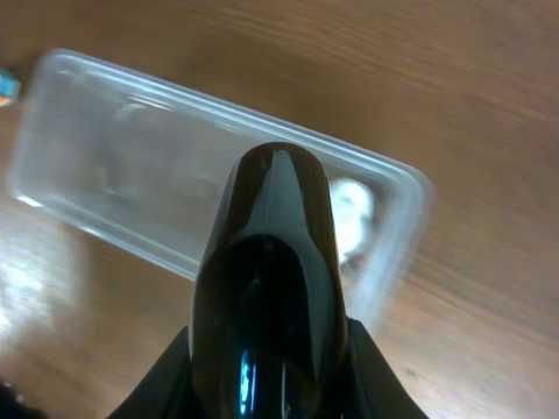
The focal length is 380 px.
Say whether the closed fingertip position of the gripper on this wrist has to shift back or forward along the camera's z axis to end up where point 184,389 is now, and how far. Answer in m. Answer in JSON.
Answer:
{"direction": "back", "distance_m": 0.026}

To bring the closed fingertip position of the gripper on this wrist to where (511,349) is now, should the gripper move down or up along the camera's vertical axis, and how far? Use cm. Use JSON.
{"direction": "down", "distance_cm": 8.8}

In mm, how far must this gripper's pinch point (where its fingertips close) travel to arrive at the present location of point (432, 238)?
295

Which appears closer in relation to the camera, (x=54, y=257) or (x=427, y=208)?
(x=427, y=208)

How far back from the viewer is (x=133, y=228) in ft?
1.291

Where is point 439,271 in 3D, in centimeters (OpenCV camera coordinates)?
(14.3, 5.6, 35.1)

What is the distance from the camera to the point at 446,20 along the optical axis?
1.135 ft

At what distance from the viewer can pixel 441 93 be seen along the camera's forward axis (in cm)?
34.8

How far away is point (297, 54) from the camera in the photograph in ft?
1.196

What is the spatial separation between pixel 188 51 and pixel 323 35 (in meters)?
0.136

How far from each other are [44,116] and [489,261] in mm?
417

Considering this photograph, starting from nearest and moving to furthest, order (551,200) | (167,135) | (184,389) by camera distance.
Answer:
(184,389)
(551,200)
(167,135)

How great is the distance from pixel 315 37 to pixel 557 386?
1.230 ft

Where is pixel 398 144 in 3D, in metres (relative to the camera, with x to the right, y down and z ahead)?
(0.108, -0.059, 0.354)

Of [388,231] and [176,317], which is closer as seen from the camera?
[388,231]

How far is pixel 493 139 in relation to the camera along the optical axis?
0.343 meters

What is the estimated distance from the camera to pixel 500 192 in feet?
1.125

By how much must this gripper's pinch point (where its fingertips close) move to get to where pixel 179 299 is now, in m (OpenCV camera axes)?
(-0.096, 0.060, 0.294)

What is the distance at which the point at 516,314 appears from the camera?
344 mm

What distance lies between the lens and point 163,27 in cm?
38.3

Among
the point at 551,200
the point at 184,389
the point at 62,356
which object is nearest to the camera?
the point at 184,389

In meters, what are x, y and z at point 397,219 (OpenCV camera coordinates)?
(0.107, 0.009, 0.355)

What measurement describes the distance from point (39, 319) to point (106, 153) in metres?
0.211

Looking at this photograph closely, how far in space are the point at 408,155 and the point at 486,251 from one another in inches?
4.25

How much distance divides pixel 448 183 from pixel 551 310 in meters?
0.136

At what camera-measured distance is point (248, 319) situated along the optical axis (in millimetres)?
68

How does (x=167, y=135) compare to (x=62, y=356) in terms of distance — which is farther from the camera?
(x=62, y=356)
